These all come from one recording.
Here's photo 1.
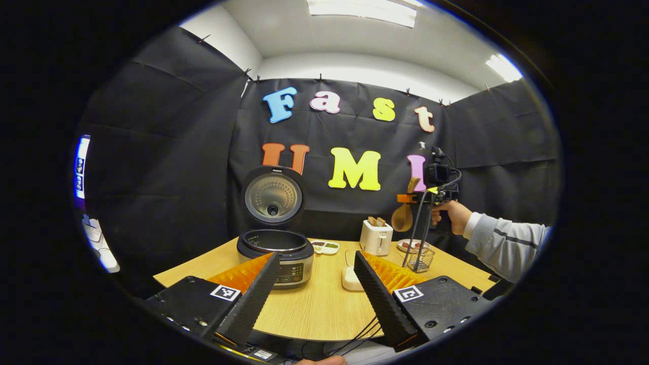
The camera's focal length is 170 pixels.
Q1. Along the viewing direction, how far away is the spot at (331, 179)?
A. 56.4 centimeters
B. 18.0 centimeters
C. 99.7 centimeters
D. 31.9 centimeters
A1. C. 99.7 centimeters

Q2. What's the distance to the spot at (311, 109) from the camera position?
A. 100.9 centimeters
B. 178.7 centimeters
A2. A. 100.9 centimeters

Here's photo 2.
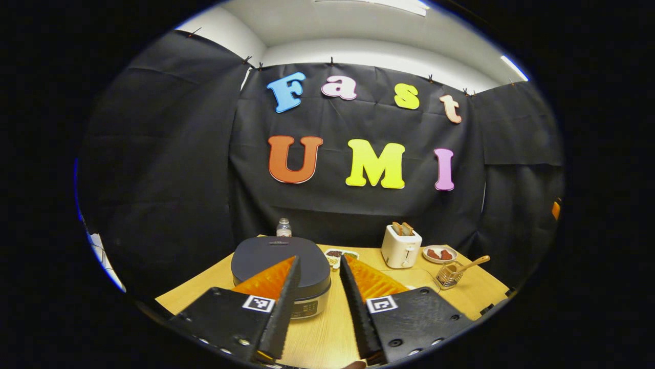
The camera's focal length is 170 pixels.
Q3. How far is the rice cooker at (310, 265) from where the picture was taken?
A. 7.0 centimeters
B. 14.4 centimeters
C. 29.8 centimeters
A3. C. 29.8 centimeters

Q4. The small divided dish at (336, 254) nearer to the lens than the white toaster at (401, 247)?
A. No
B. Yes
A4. A. No

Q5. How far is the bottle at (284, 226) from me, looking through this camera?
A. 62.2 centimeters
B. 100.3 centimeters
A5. A. 62.2 centimeters

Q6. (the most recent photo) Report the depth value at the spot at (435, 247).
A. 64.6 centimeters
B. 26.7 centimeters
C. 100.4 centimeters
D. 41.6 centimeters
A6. A. 64.6 centimeters

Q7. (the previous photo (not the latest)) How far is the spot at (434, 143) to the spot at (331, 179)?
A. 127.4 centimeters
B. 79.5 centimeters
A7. B. 79.5 centimeters

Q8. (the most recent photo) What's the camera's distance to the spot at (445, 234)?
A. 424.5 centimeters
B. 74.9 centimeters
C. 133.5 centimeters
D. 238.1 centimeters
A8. B. 74.9 centimeters

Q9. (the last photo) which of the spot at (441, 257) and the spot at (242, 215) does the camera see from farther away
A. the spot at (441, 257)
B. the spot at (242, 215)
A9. B. the spot at (242, 215)

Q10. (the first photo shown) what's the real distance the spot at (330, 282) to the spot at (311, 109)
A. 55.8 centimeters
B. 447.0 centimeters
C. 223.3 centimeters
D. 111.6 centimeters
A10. D. 111.6 centimeters

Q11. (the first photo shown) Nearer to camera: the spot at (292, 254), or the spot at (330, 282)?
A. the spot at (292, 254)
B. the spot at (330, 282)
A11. A. the spot at (292, 254)

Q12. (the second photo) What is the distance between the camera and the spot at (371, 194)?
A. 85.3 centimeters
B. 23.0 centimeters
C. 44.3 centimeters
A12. A. 85.3 centimeters

